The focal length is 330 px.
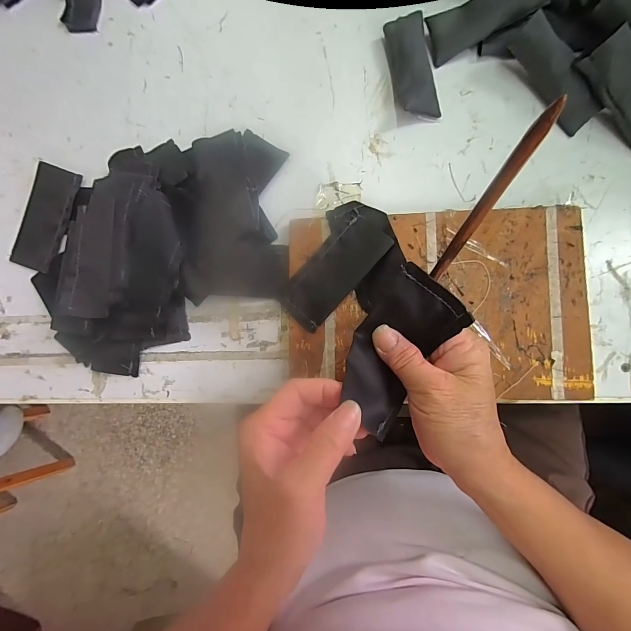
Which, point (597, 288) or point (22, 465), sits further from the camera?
point (22, 465)

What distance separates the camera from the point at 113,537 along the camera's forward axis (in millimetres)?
1078

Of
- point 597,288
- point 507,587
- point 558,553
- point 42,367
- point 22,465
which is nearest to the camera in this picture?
point 558,553

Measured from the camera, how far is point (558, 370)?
0.282 meters

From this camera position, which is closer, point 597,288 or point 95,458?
point 597,288

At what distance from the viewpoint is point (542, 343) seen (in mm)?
286

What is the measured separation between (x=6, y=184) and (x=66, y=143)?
0.281ft

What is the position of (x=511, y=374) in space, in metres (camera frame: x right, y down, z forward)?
(0.176, 0.054, 0.286)

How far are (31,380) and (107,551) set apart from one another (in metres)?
1.098

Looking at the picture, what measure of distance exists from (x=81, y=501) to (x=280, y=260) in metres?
1.313

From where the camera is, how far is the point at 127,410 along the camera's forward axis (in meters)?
1.139

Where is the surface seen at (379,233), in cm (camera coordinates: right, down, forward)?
(6.1, -7.7, 31.1)

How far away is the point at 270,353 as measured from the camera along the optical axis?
0.327 m

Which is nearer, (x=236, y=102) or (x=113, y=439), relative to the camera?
(x=236, y=102)

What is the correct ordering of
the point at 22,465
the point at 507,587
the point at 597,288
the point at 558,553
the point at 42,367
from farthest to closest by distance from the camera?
the point at 22,465 > the point at 42,367 > the point at 597,288 > the point at 507,587 > the point at 558,553

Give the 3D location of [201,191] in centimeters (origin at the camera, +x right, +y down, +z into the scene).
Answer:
(-11.4, -12.3, 33.5)

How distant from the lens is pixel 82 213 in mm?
346

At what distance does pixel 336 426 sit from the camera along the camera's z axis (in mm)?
172

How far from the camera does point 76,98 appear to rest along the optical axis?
39.6 centimetres

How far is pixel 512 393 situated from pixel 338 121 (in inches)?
12.68

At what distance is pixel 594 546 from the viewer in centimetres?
18.5

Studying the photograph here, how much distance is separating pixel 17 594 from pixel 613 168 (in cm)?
192.3

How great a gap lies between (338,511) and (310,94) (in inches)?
16.55
